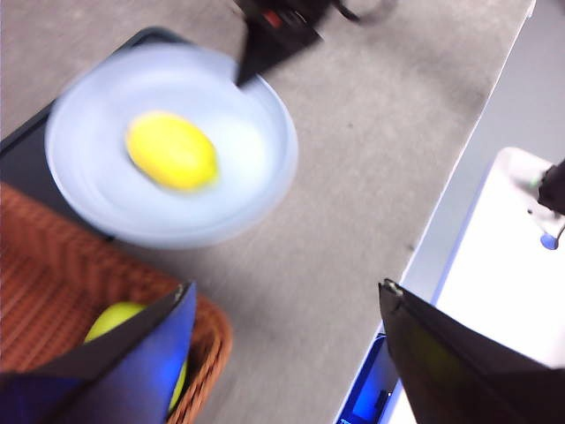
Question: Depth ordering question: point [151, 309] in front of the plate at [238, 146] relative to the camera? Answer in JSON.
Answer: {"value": true}

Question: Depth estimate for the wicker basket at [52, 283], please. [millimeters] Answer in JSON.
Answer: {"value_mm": 351}

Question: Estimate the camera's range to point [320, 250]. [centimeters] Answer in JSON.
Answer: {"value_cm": 40.0}

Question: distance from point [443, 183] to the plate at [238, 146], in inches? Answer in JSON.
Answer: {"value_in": 9.0}

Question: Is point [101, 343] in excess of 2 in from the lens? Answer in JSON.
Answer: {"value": true}

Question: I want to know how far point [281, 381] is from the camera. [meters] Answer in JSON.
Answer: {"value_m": 0.343}

